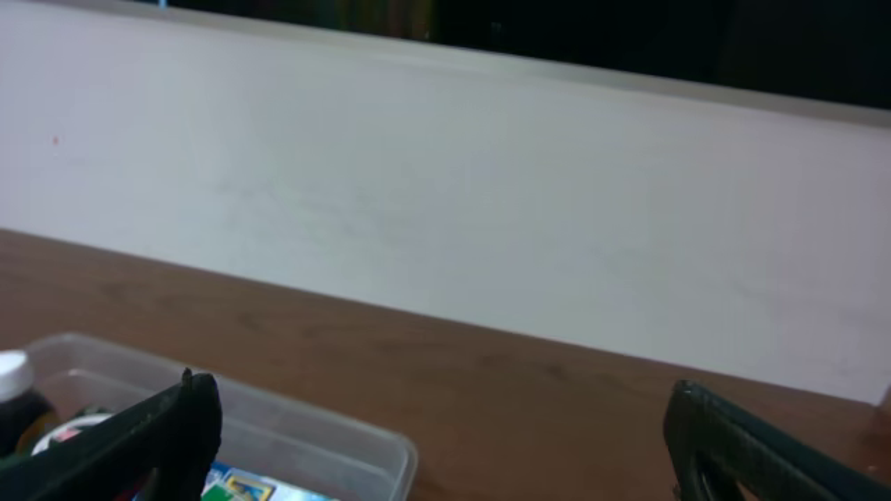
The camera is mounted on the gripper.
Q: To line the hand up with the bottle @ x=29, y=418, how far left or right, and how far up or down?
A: 28.7 cm to the left, then 16.6 cm down
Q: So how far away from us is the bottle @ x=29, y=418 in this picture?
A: about 31.2 cm
